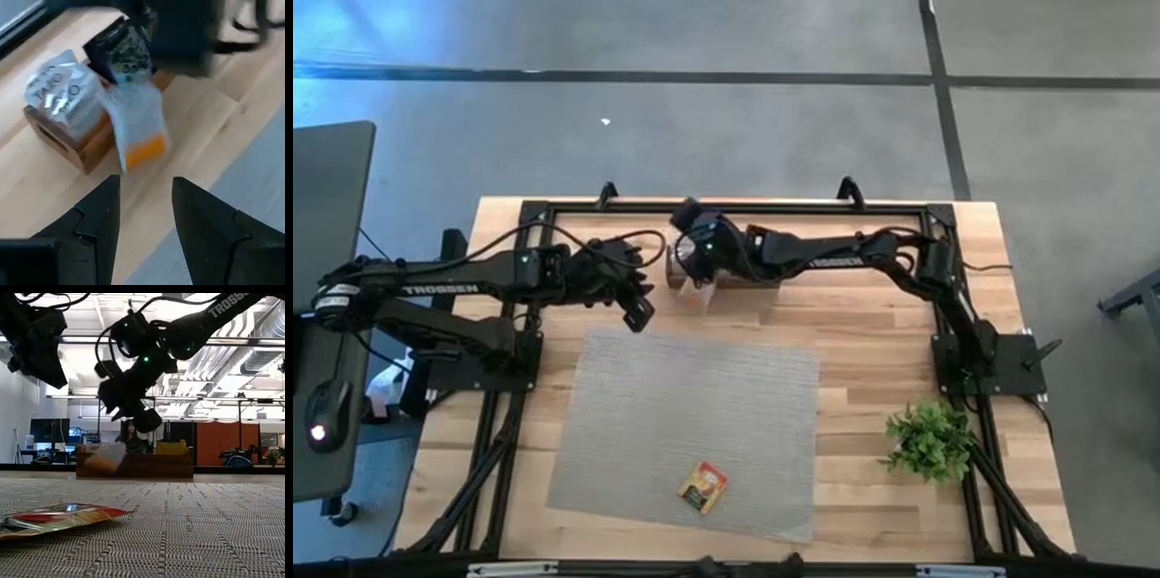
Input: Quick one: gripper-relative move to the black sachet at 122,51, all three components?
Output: To get to the black sachet at 122,51: 17 millimetres left, 56 millimetres up and 195 millimetres forward.
